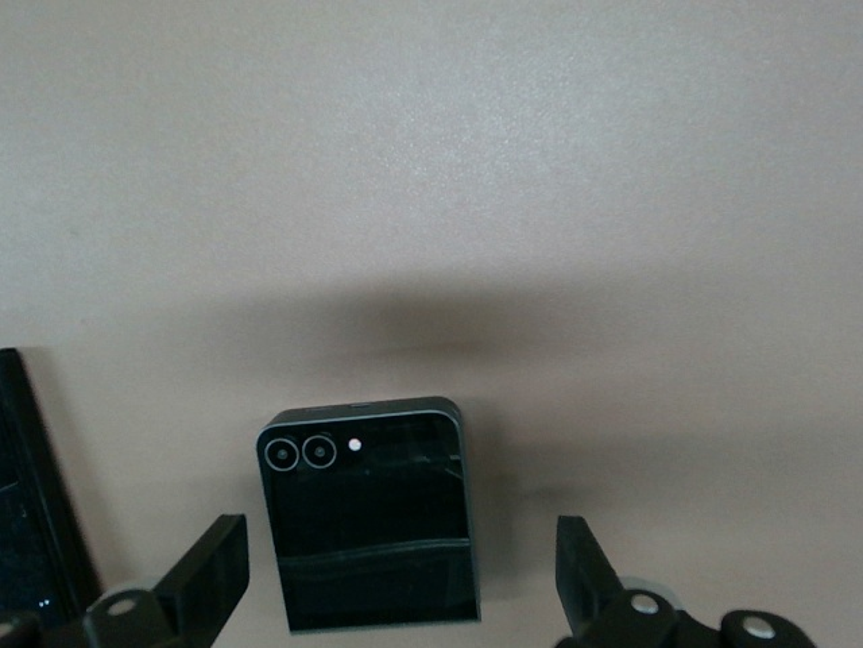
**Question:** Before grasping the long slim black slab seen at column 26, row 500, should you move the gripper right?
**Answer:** No

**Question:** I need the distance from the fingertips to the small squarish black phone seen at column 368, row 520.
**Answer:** Around 2.4 centimeters

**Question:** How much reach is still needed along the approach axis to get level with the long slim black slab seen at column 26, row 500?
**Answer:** Around 2.7 centimeters

